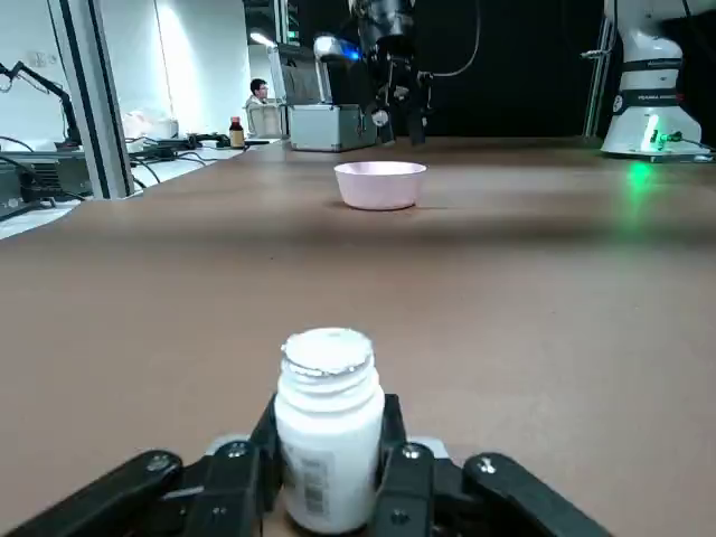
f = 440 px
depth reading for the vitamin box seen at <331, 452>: 0.12m
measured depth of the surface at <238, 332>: 0.26m
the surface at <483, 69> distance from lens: 1.57m
